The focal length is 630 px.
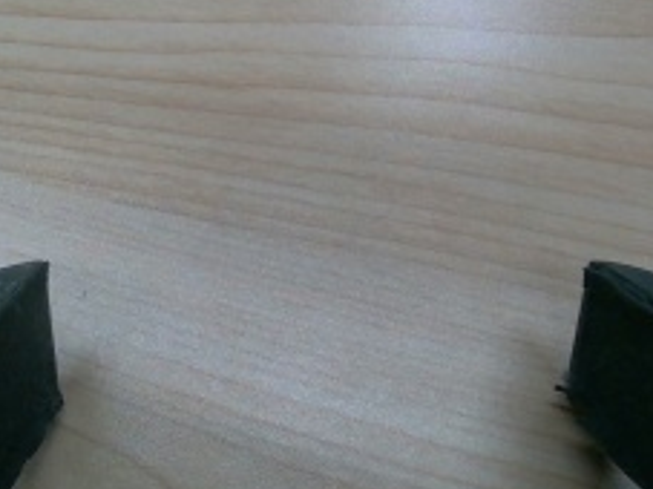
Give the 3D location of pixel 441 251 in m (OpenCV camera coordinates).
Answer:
(0.021, 0.001, 0.120)

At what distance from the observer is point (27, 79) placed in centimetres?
13.3

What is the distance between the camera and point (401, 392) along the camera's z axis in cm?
10.6

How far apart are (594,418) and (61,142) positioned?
109 mm

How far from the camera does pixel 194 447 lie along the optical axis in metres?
0.099

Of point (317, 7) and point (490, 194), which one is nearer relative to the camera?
point (490, 194)

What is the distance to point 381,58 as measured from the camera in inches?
5.62

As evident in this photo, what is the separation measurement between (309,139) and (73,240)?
0.051 metres

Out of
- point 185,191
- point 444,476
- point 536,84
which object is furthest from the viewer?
point 536,84

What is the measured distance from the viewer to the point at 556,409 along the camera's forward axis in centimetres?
10.8

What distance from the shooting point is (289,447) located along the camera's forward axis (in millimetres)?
100

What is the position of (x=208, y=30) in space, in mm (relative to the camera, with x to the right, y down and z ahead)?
(-28, -50, 144)

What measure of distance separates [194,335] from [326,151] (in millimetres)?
47

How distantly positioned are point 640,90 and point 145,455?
12.7 cm

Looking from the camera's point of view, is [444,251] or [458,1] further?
[458,1]

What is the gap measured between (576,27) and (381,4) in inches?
1.79

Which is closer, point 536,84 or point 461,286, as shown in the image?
point 461,286

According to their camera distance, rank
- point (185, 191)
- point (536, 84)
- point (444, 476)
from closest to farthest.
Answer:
1. point (444, 476)
2. point (185, 191)
3. point (536, 84)

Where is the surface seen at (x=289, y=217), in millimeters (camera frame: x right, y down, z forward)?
(-7, -5, 121)

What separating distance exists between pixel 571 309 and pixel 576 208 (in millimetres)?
22

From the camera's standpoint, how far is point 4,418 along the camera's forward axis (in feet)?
0.233

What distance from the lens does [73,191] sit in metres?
0.120

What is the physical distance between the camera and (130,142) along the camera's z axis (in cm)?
12.7
